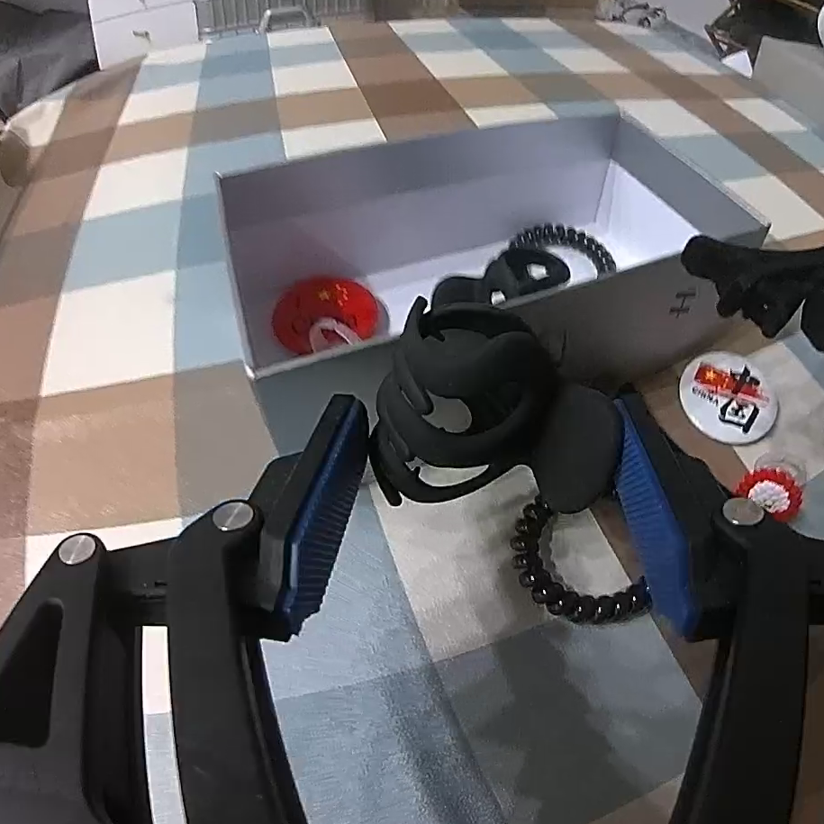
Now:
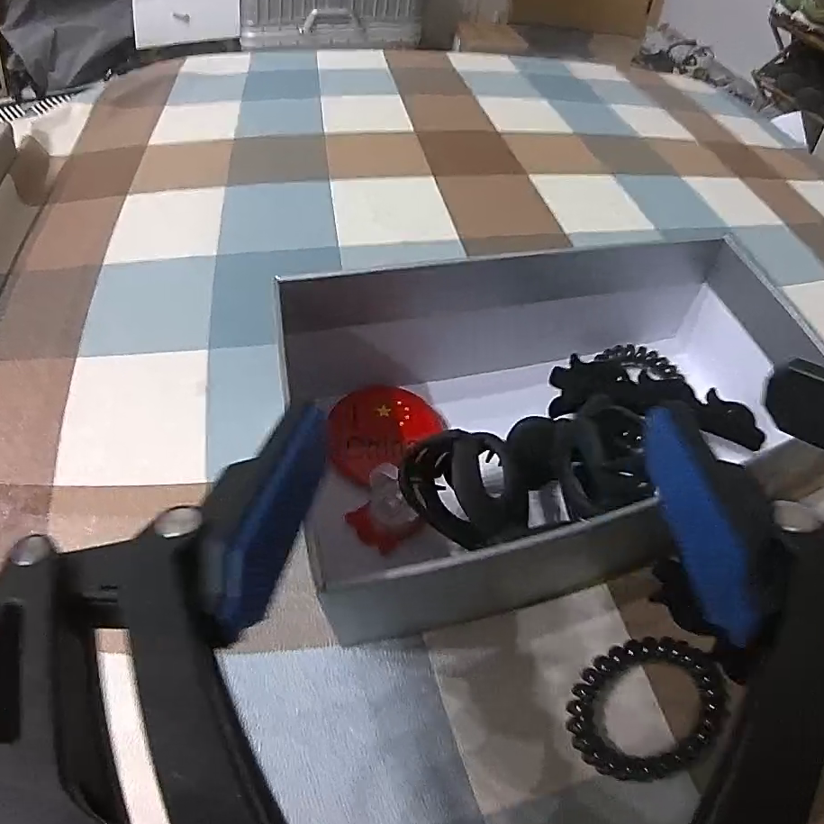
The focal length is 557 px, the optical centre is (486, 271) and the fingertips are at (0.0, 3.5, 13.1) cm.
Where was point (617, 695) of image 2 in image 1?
[562, 529]
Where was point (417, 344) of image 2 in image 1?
[354, 234]
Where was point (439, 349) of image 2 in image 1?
[374, 238]
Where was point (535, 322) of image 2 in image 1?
[458, 207]
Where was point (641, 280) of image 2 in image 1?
[550, 159]
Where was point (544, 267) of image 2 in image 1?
[456, 149]
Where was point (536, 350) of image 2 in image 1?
[464, 236]
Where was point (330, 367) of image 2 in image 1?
[275, 261]
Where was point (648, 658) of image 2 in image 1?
[591, 502]
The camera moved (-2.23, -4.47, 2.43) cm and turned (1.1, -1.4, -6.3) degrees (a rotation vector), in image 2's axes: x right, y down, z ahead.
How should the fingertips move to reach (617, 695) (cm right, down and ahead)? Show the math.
Match in image 1: (562, 529)
Lens distortion: too large to triangulate
Estimated depth ≈ 13.3 cm
Right of the camera ≈ 4.1 cm
Down from the camera ≈ 13.2 cm
From the fingertips = (right, down, depth) − fingertips = (4.1, 13.2, 13.3) − (0.0, 3.5, 13.1) = (4.1, 9.7, 0.2) cm
Is that point where the fingertips would close? no
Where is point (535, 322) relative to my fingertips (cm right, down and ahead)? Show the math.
Match in image 1: (458, 207)
Lens distortion: small
Without the rotation = (458, 207) rotated by (-1.1, 1.4, 6.3) degrees = (478, 216)
Parallax in y = 216 − 322 = -106 px
Pixels from centre = 216 − 271 = -55 px
Depth = (focal length × move down − pixels from centre × move ahead) / parallax = (557 × (-4.47) − (-55) × 2.43) / (-106) = (-2489.79 − (-133.65)) / (-106) = -2356.14 / (-106) = 22.2 cm
Right of the camera = (x − centre x) × depth / focal length = (535 − 486) × 22.2 / 557 = 2.0 cm
Down from the camera = (y − centre y) × depth / focal length = (322 − 271) × 22.2 / 557 = 2.0 cm
From the fingertips = (right, down, depth) − fingertips = (2.0, 2.0, 22.2) − (0.0, 3.5, 13.1) = (2.0, -1.5, 9.1) cm
Is that point where the fingertips would close? no
